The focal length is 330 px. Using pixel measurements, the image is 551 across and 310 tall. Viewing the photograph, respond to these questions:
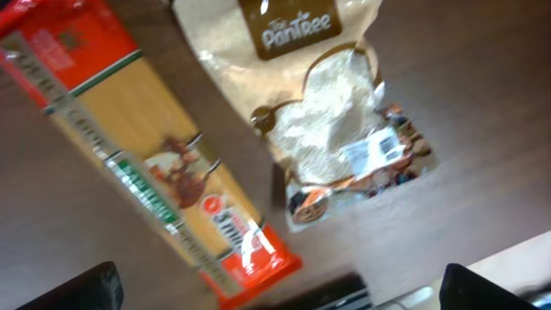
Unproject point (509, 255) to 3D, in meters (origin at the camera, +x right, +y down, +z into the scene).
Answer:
(0.314, 0.135, 0.423)

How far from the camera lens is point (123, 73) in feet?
0.775

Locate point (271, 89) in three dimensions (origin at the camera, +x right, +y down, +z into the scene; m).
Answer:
(-0.003, -0.055, 0.275)

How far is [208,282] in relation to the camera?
0.317 metres

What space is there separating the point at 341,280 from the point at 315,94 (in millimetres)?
230

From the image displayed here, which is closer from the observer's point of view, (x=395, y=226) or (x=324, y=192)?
(x=324, y=192)

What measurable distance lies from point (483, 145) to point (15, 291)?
19.71 inches

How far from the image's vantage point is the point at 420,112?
32.3 centimetres

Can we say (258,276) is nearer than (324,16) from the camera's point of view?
No

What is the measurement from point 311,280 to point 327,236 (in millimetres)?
61

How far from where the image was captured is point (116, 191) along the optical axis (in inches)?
11.64

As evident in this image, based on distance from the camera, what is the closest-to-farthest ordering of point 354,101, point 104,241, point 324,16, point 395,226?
point 324,16, point 354,101, point 104,241, point 395,226

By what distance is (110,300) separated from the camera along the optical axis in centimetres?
8.9

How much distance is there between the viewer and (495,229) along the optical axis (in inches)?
15.67

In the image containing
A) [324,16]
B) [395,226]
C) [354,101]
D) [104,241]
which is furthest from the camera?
[395,226]

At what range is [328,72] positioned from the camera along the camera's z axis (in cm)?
26.9

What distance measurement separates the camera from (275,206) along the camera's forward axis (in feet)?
1.083

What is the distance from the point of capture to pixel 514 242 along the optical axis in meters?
0.412

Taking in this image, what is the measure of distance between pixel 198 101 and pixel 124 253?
16.9 centimetres

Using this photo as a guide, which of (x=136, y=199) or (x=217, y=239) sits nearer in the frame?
(x=136, y=199)

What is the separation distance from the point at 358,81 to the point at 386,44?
0.050 metres

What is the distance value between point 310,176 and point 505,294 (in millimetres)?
235

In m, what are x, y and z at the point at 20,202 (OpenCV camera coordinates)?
(-0.222, 0.041, 0.284)
